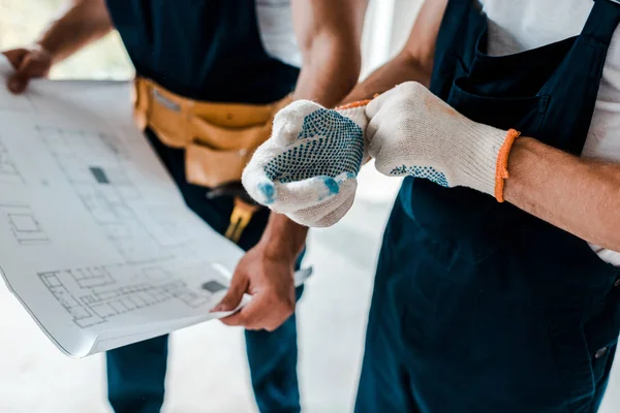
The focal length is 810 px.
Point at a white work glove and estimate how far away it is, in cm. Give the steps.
Location: (435, 141)
Edges: (366, 113), (506, 170)
Size in the image = √((506 − 366)² + (170 − 113)²) = 151 px
Real size ≈ 19.0 cm
Depth = focal length × real size ÷ size in the image = 810 × 19.0 ÷ 151 = 101.9 cm
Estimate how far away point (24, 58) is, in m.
1.491
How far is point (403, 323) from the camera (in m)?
1.287
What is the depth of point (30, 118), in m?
1.424
